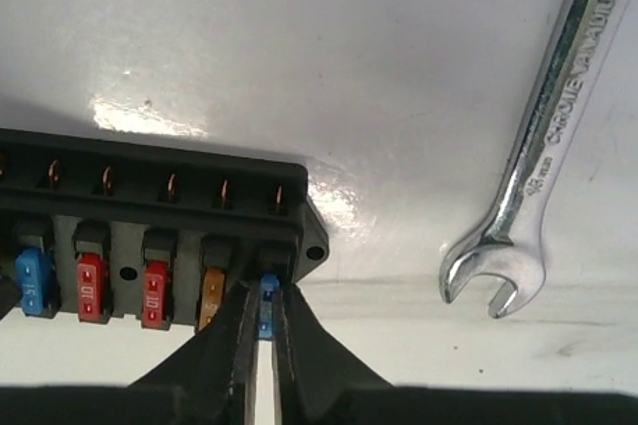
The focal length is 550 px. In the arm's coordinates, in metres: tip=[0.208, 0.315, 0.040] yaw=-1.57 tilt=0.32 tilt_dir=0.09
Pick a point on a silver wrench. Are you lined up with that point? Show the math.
Silver wrench: at (502, 248)
Spot straight below the gripper: (261, 229)
Error right in the image ~ 0.077 m
Error up in the image ~ -0.004 m
Image right, in the arm's axes = (cos(yaw), sin(yaw)) = (cos(-1.57), sin(-1.57)) = (0.001, -1.000)
Image up, in the arm's axes = (-sin(yaw), cos(yaw)) = (1.000, 0.001)
Move = error right * image right + error up * image up = 0.077 * (0.001, -1.000) + (-0.004) * (1.000, 0.001) = (-0.004, -0.077) m
New position = tip + move = (0.208, 0.315) + (-0.004, -0.077) = (0.204, 0.238) m
Length of the move = sqrt((-0.004)**2 + (-0.077)**2) = 0.077 m
Lined up (within 0.02 m)? 0.077 >= 0.02, so no
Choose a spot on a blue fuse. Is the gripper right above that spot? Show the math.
Blue fuse: at (31, 265)
Spot straight below the gripper: (261, 229)
Error right in the image ~ -0.059 m
Error up in the image ~ 0.010 m (as if seen from straight overhead; perspective puts the point's pixel below the landing spot)
Image right, in the arm's axes = (cos(yaw), sin(yaw)) = (cos(-1.57), sin(-1.57)) = (0.001, -1.000)
Image up, in the arm's axes = (-sin(yaw), cos(yaw)) = (1.000, 0.001)
Move = error right * image right + error up * image up = -0.059 * (0.001, -1.000) + 0.010 * (1.000, 0.001) = (0.010, 0.059) m
New position = tip + move = (0.208, 0.315) + (0.010, 0.059) = (0.218, 0.374) m
Length of the move = sqrt(0.010**2 + 0.059**2) = 0.060 m
Lined up (within 0.02 m)? 0.060 >= 0.02, so no
